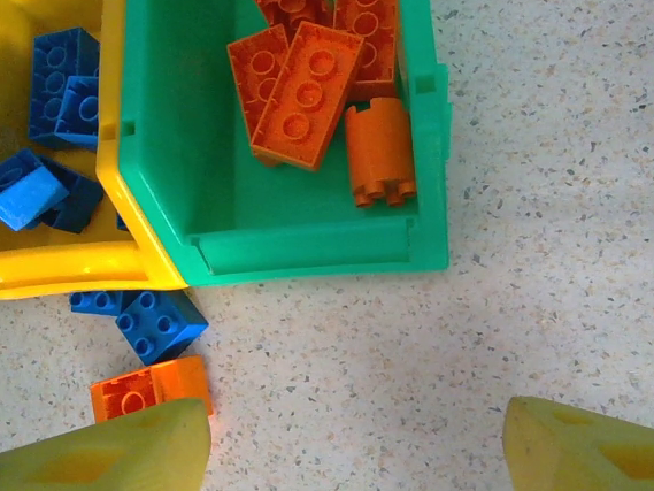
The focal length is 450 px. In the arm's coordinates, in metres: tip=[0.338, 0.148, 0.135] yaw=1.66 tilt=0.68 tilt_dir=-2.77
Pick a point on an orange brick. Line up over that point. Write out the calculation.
Orange brick: at (152, 390)
Spot straight below the gripper: (413, 376)
Offset right in the image ≈ -0.125 m
Offset up in the image ≈ -0.006 m
Image right, in the arm's axes = (cos(yaw), sin(yaw)) = (cos(1.66), sin(1.66)) = (-0.089, 0.996)
Image up, in the arm's axes = (-sin(yaw), cos(yaw)) = (-0.996, -0.089)
Move = offset right × image right + offset up × image up = -0.125 × (-0.089, 0.996) + (-0.006) × (-0.996, -0.089) = (0.017, -0.124) m
Goal = tip + move = (0.338, 0.148) + (0.017, -0.124) = (0.355, 0.024) m
Distance to move = √(0.017² + (-0.124)²) = 0.125 m
Lined up before the move (within 0.02 m)? 0.125 ≥ 0.02, so no
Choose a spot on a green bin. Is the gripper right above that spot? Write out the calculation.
Green bin: at (313, 250)
Spot straight below the gripper: (413, 376)
Offset right in the image ≈ -0.036 m
Offset up in the image ≈ 0.054 m
Image right, in the arm's axes = (cos(yaw), sin(yaw)) = (cos(1.66), sin(1.66)) = (-0.089, 0.996)
Image up, in the arm's axes = (-sin(yaw), cos(yaw)) = (-0.996, -0.089)
Move = offset right × image right + offset up × image up = -0.036 × (-0.089, 0.996) + 0.054 × (-0.996, -0.089) = (-0.051, -0.041) m
Goal = tip + move = (0.338, 0.148) + (-0.051, -0.041) = (0.287, 0.107) m
Distance to move = √((-0.051)² + (-0.041)²) = 0.065 m
Lined up (within 0.02 m)? 0.065 ≥ 0.02, so no
